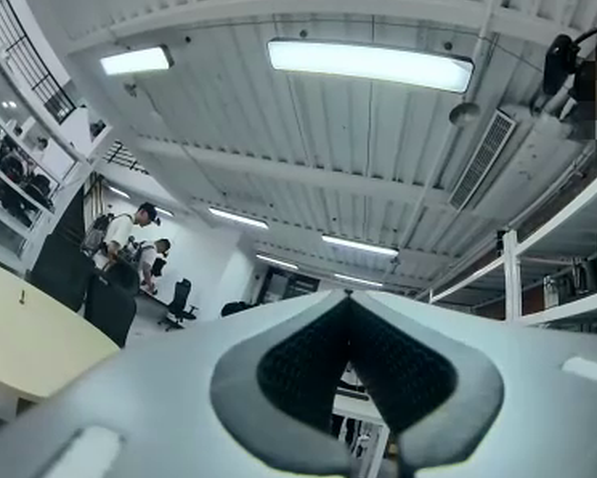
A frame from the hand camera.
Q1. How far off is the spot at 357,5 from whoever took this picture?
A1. Somewhere near 866 millimeters.

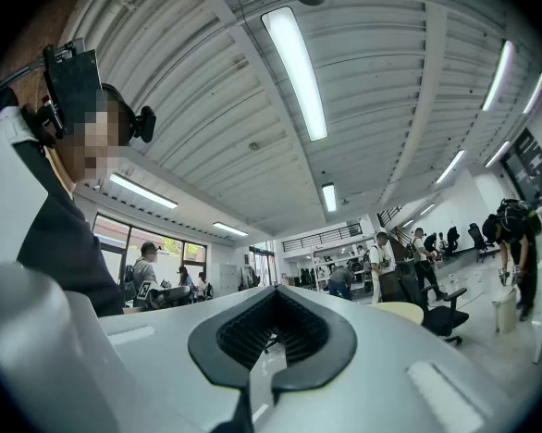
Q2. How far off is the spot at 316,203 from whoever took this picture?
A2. Somewhere near 3036 millimeters.

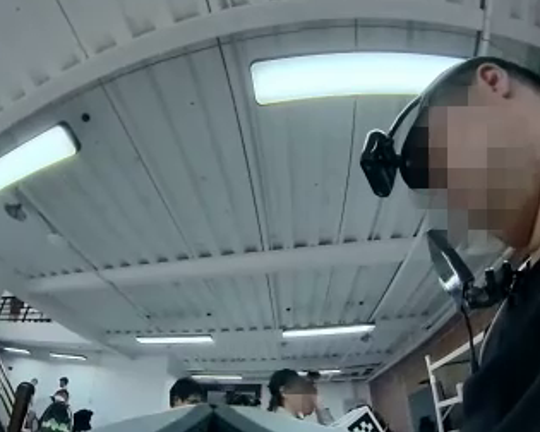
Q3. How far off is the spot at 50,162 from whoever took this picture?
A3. Somewhere near 1182 millimeters.

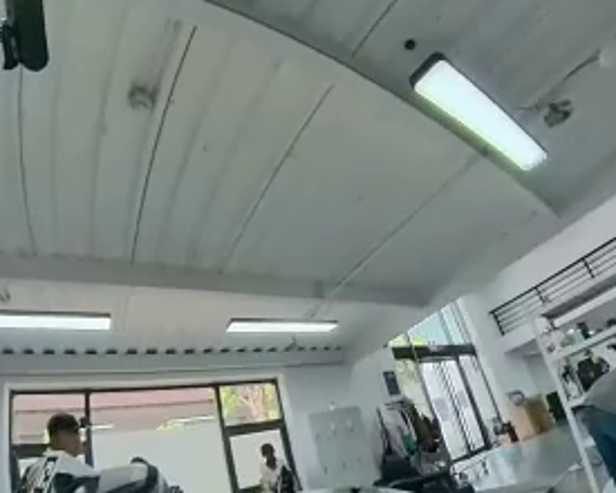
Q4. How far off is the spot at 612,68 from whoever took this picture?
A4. Somewhere near 1714 millimeters.

